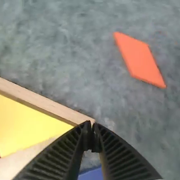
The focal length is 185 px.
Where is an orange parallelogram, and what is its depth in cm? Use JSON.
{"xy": [139, 60], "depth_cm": 18.6}
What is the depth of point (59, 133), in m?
0.171
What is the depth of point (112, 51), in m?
0.193
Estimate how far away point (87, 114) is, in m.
0.185
